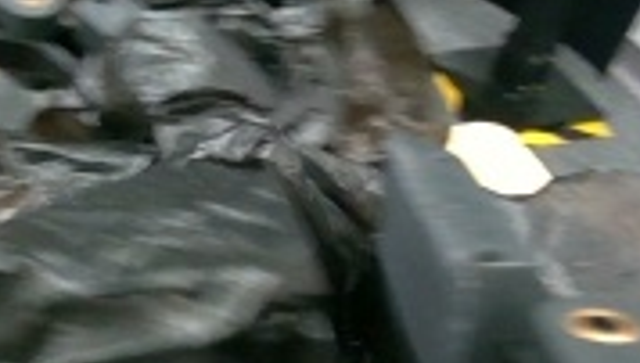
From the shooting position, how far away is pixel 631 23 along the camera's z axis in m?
1.635

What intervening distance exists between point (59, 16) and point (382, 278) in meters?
0.079

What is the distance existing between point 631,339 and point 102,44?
0.097 meters

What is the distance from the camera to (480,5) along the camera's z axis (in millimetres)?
2103

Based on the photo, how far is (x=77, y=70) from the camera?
0.440ft

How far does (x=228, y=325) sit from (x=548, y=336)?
28 mm

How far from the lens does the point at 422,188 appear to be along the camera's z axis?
3.38 inches

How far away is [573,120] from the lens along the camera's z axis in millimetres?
1811

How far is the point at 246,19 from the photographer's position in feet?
0.440

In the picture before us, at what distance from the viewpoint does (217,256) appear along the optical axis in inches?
2.98

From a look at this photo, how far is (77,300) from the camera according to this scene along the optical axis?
0.224 ft

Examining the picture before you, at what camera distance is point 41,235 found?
74mm

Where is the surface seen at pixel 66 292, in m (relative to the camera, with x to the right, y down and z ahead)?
(-0.023, 0.010, 0.069)

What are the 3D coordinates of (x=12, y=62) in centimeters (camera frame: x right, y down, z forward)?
(-5.6, -2.1, 13.6)

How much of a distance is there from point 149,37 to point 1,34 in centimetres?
3.2

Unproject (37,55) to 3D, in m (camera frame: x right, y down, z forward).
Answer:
(-0.050, -0.022, 0.134)

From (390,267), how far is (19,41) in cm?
8.2

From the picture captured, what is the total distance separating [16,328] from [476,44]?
1973 mm
